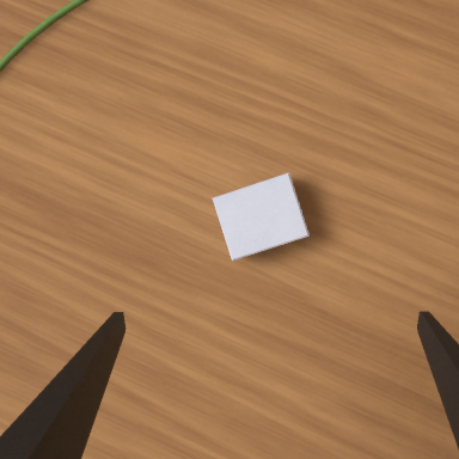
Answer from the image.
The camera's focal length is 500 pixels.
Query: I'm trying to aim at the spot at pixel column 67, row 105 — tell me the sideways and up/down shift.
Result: Left: 4.7 inches / up: 1.4 inches.
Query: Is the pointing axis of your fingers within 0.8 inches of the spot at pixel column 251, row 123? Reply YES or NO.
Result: NO.
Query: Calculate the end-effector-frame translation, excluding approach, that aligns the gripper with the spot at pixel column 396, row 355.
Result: Right: 2.7 inches / down: 3.4 inches.
